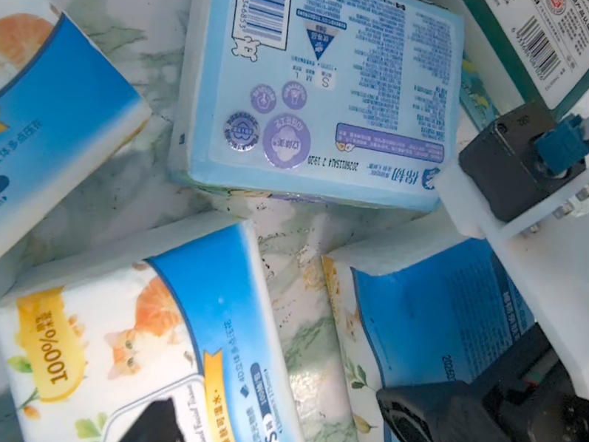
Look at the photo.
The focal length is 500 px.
In this photo, of the spot at pixel 479,170 and the spot at pixel 422,255, the more distant one is the spot at pixel 422,255.
In this photo, of the spot at pixel 431,437 and the spot at pixel 41,1, the more distant one is the spot at pixel 431,437.
In this photo, of the spot at pixel 320,245 and the spot at pixel 142,114, the more distant one is the spot at pixel 320,245.
In the real scene, the spot at pixel 142,114 and the spot at pixel 320,245 are separated by 13.8cm, point to point.
